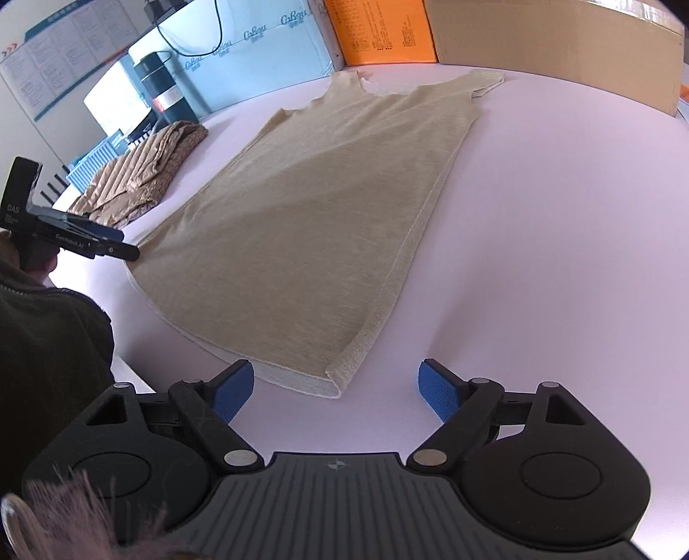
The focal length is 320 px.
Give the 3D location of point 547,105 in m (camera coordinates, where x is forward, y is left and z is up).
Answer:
(0.282, -0.262, 0.222)

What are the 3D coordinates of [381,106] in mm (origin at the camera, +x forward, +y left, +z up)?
(373, -63, 237)

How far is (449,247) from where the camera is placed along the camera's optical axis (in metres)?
0.21

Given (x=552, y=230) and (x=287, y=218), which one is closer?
(x=552, y=230)

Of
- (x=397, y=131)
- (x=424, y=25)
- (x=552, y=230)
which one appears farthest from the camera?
(x=424, y=25)

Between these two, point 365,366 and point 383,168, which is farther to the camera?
point 383,168

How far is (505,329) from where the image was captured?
16.5 centimetres

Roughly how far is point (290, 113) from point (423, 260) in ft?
1.24

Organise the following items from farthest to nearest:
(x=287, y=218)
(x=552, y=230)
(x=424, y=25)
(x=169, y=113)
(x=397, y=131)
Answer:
(x=169, y=113) > (x=424, y=25) > (x=397, y=131) > (x=287, y=218) > (x=552, y=230)

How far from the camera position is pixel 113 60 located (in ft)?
5.62

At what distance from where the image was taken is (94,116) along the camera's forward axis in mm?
865

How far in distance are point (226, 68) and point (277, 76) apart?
124 mm

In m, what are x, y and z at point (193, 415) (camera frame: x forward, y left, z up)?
(0.070, 0.035, -0.032)

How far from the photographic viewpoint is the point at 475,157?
25.9cm

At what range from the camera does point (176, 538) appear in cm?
3.3

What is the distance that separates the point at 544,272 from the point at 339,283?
0.455 ft

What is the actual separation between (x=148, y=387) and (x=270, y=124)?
15.71 inches

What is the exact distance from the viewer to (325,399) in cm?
17.4

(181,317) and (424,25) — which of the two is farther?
(424,25)

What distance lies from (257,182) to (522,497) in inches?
14.22

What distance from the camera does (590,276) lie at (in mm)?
161

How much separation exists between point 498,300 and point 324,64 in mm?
573

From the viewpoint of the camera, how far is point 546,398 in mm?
73
